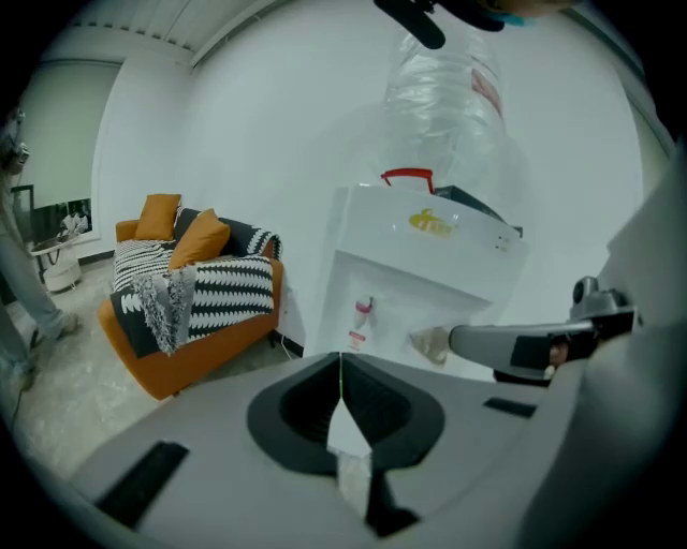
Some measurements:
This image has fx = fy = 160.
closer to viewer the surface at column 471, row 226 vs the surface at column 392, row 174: surface at column 471, row 226
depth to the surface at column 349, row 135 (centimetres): 48.1
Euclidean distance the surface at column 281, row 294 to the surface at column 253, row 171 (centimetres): 66.2
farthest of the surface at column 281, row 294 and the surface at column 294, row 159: surface at column 281, row 294
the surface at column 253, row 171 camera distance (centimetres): 69.0
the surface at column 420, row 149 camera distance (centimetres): 20.6
